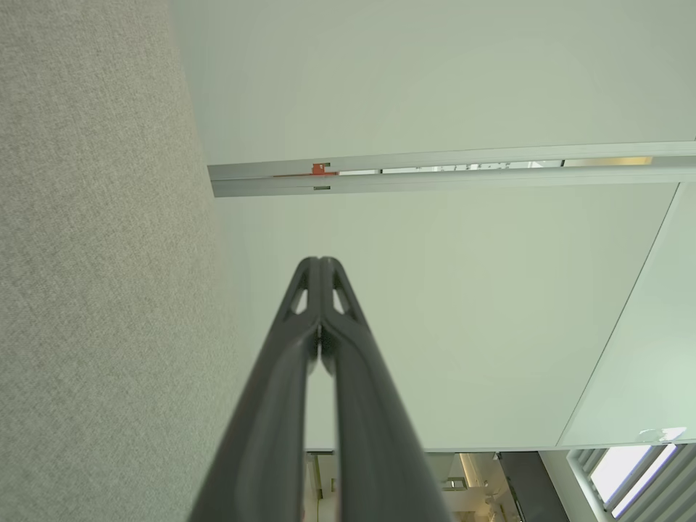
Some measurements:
| closest to lens, the surface at 693,130 or the surface at 473,30 | surface at 473,30 |
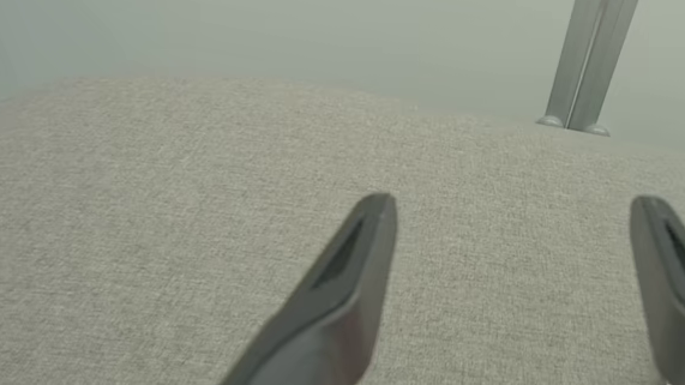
| closest to lens, the surface at 11,146 or the surface at 408,282 | surface at 408,282 |
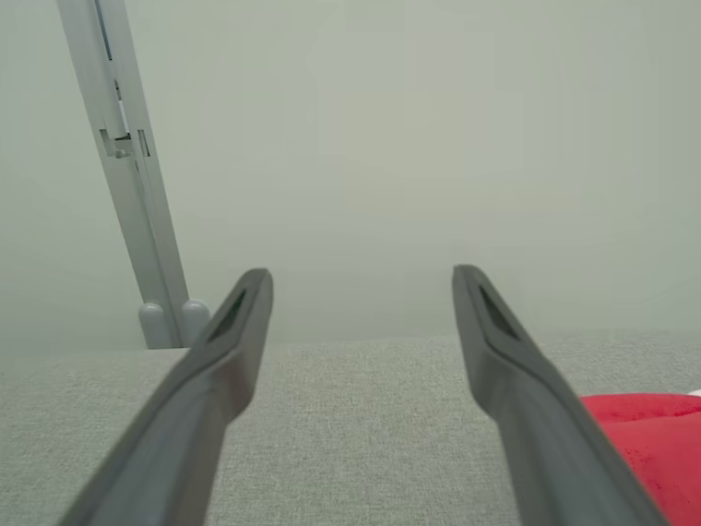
| closest to lens, the surface at 436,35 or the surface at 647,378 | surface at 647,378 |
